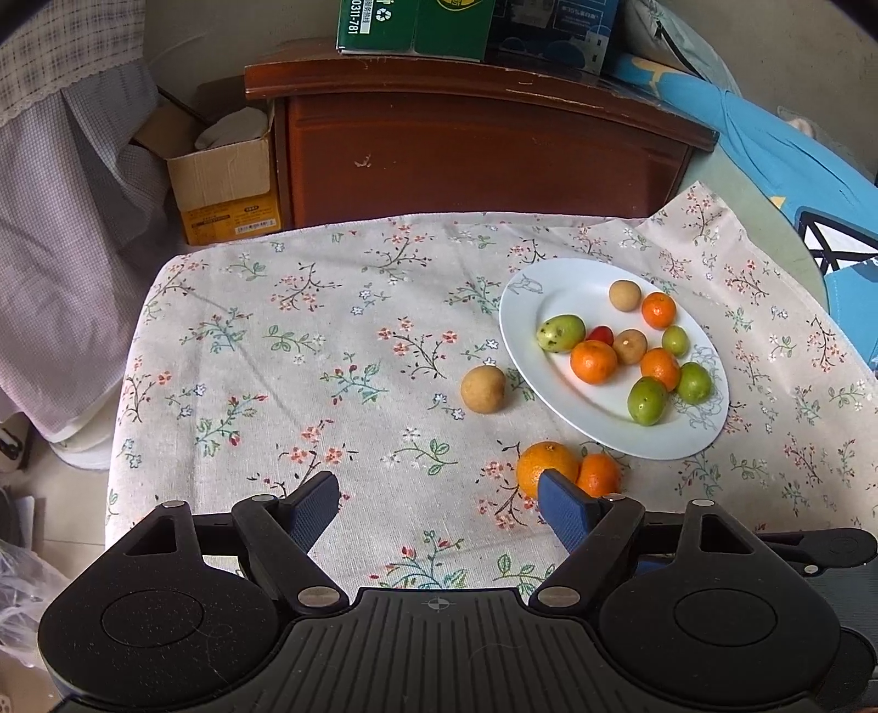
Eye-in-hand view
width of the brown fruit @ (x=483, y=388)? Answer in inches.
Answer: ~1.1 in
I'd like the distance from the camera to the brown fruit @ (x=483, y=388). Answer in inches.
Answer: ~9.4 in
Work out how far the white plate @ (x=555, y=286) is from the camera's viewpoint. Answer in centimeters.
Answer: ~33.2 cm
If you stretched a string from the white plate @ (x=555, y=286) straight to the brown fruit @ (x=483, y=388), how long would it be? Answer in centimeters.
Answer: ~14.4 cm
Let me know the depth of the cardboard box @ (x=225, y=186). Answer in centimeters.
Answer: ~38.9 cm
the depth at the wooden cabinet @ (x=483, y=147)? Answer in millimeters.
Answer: ~329 mm
